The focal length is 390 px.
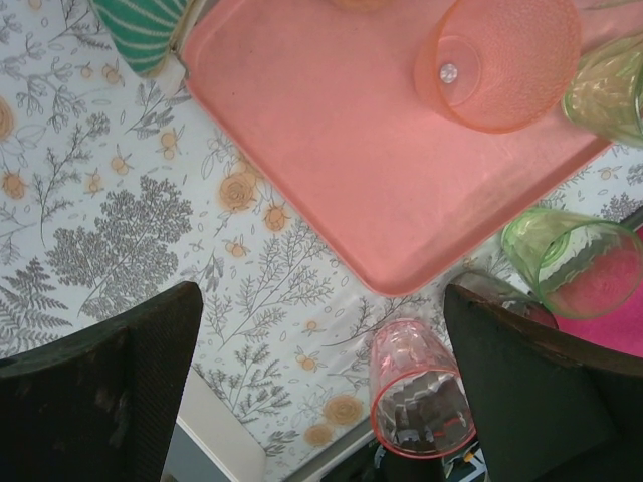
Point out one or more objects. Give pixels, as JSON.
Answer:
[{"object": "loose pink glass", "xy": [417, 386]}]

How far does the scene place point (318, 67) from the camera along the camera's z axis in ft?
0.966

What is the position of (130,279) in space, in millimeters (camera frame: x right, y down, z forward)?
(-169, 34, 354)

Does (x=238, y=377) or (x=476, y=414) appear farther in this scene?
(x=238, y=377)

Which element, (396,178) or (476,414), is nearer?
(476,414)

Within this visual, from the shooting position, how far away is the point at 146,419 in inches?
4.07

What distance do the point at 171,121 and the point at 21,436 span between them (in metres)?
0.287

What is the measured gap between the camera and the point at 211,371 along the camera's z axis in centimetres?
38.4

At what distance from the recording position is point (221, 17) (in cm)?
28.3

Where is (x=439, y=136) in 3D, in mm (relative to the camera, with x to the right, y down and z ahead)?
(96, -84, 310)

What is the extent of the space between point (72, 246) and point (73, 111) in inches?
4.53

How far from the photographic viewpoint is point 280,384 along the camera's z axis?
38.9cm

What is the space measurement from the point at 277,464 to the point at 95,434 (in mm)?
396

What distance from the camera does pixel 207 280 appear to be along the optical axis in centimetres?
35.4

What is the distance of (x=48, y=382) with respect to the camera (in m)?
0.067

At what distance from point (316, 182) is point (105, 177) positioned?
175mm

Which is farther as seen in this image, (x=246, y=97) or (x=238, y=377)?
(x=238, y=377)

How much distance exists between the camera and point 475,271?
0.344 m
